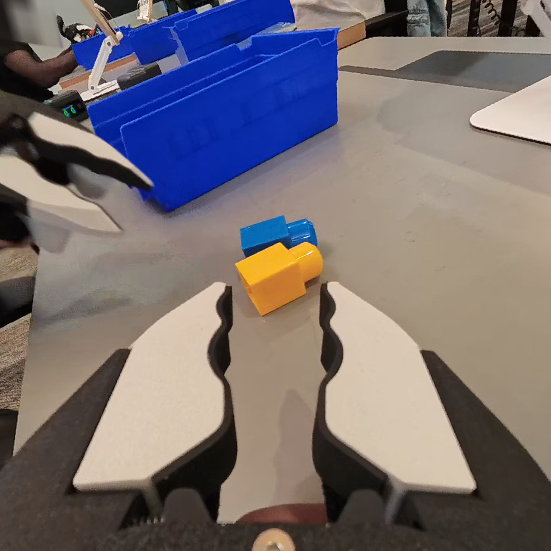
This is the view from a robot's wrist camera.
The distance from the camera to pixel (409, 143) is 16 inches.
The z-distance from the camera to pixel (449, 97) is 18 inches.
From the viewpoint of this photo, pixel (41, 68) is 75 inches away.
